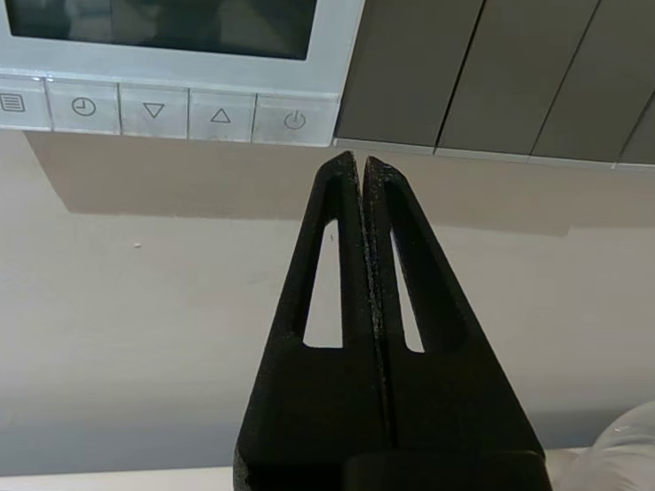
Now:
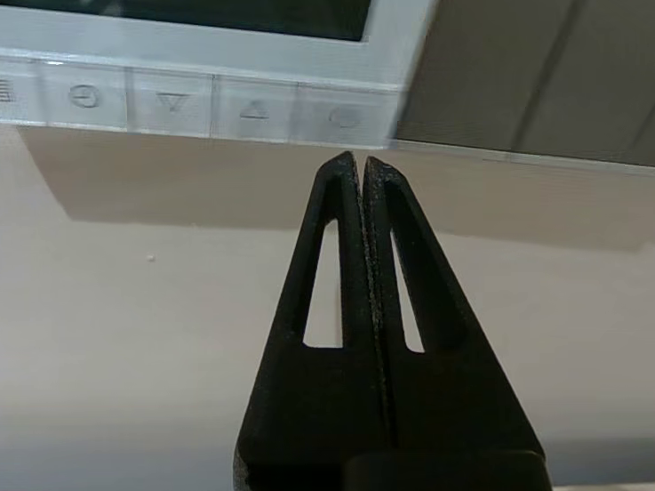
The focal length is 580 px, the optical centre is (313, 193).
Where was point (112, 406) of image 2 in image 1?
[105, 384]
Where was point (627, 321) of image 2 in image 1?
[560, 297]
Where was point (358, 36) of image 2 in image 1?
[302, 55]
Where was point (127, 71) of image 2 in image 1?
[118, 86]
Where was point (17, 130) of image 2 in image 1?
[26, 134]
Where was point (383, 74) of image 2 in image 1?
[324, 85]
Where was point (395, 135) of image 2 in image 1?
[335, 134]
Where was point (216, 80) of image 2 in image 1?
[190, 92]
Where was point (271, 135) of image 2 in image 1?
[235, 136]
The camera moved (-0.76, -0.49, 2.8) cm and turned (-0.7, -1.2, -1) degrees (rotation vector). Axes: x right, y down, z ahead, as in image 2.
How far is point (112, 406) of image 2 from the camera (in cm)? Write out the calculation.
Same point in image 1: (105, 384)
Lens distortion: small
Without the rotation = (105, 384) rotated by (0.7, 1.2, 1) degrees = (116, 371)
Parallax in y = 371 - 406 = -35 px
Pixels from centre = 371 - 193 = 178 px
Depth = (focal length · move down - pixels from centre · move ahead) / parallax = (580 · (-0.49) - 178 · 2.8) / (-35) = (-284.2 - 498.4) / (-35) = -782.6 / (-35) = 22.4 cm
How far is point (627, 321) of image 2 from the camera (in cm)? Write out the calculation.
Same point in image 1: (560, 297)
Lens distortion: small
Without the rotation = (560, 297) rotated by (0.7, 1.2, 1) degrees = (572, 295)
Parallax in x = 572 - 627 = -55 px
Pixels from centre = 572 - 313 = 259 px
Depth = (focal length · move right - pixels from centre · move ahead) / parallax = (580 · (-0.76) - 259 · 2.8) / (-55) = (-440.8 - 725.2) / (-55) = -1166 / (-55) = 21.2 cm
